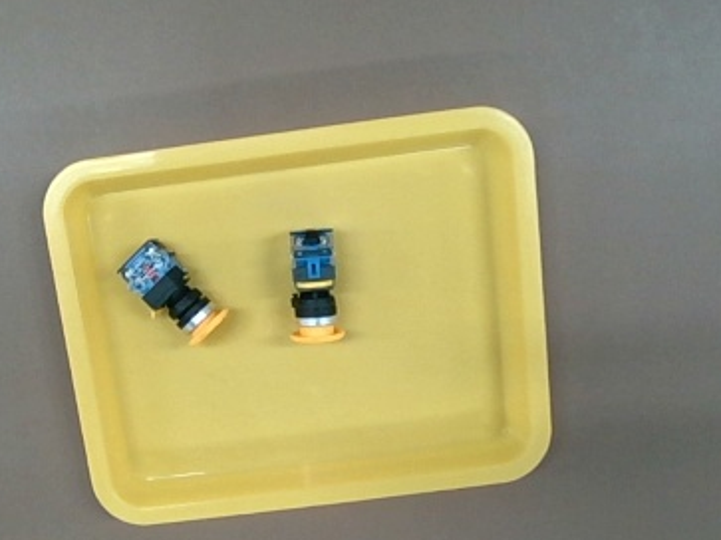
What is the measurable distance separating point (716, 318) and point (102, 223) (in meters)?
0.447

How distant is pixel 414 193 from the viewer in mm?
557

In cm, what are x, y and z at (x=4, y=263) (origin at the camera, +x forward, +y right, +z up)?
(53.2, -25.8, 0.6)

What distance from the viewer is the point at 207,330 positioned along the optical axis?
0.522 m

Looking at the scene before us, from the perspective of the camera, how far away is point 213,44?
53.4 cm

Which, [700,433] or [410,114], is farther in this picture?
[700,433]

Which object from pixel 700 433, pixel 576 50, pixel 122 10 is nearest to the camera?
pixel 122 10

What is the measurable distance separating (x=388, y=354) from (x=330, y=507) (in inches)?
4.94

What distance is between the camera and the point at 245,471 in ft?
1.848

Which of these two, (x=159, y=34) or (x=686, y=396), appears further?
(x=686, y=396)

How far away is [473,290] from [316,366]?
0.125m

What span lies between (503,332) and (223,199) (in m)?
0.223

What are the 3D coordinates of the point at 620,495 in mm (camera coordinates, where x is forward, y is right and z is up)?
(596, 195, -171)

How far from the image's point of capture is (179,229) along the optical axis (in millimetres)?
541

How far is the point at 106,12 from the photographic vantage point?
52.4 cm

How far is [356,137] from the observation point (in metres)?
0.525

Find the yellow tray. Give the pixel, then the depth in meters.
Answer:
(503,449), 0.567 meters

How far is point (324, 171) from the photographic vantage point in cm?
54.9
